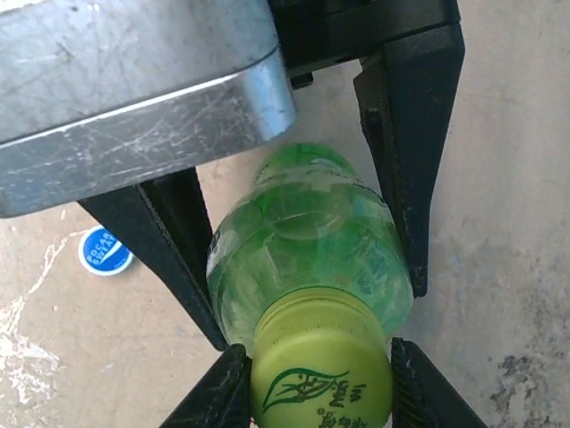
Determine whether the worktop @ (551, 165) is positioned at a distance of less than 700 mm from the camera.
yes
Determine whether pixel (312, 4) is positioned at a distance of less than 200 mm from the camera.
yes
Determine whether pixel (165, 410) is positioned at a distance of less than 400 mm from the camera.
yes
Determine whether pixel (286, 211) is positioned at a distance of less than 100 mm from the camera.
no
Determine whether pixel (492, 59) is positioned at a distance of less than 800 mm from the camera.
yes
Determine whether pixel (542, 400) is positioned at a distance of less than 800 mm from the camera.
yes
